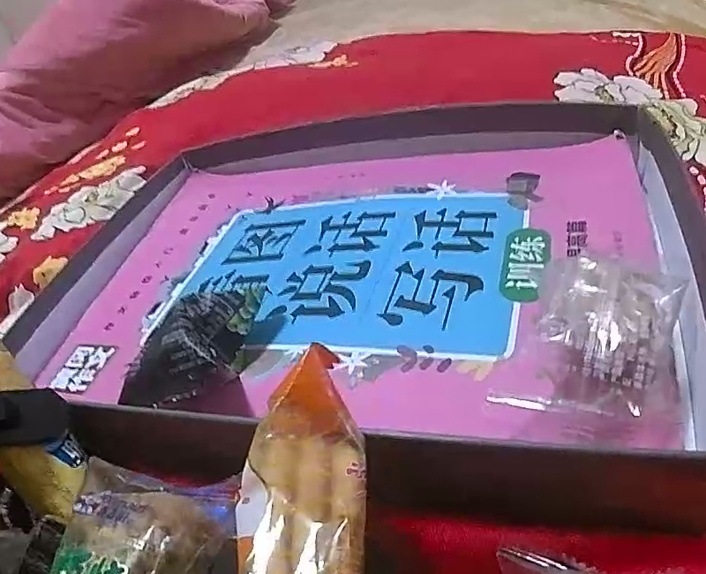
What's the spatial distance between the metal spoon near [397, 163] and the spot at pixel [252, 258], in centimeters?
No metal spoon in view.
Please report the distance between the lens and the shallow dark box near [702, 336]. [centimeters]
15.1
Which is nearer to us in this shot, the spot at pixel [217, 207] or the spot at pixel [308, 481]?
spot at pixel [308, 481]
Is the spot at pixel [281, 339] farther from the camera than the spot at pixel [600, 67]?
No.
Could you check if the black packet is closer to the camera than 9 centimeters?
No.
